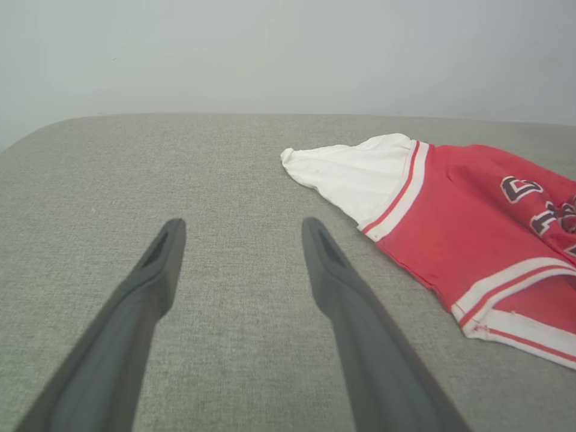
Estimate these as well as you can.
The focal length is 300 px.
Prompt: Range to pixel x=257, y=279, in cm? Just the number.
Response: 20.4

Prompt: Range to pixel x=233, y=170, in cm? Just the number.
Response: 29.8

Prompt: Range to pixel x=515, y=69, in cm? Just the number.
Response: 61.0

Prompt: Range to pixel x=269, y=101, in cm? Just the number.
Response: 60.4

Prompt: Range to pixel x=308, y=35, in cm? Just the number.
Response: 53.2

